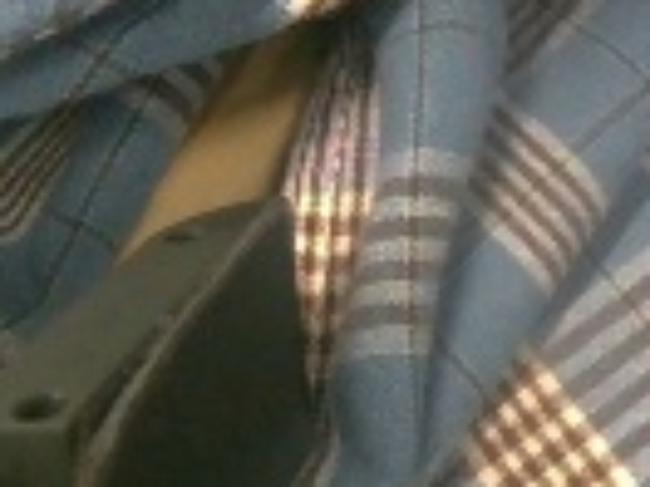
Distance of the point at [627, 154] from the lens? Answer in centimeters.
That's 10.9 cm.
How far from the camera would you say the point at [297, 400] is? Answer in centimeters.
That's 9.0 cm.
I want to know how far the point at [534, 346] is from the camera. Answer in centimeters.
10.8 cm.
Tell me how far into the scene the point at [435, 450] sits, measured from the camera. Answer in centimeters.
Its depth is about 10.4 cm.
From this vantage point, how far off is the point at [460, 455]? Answer in centimeters.
10.5 cm or so.
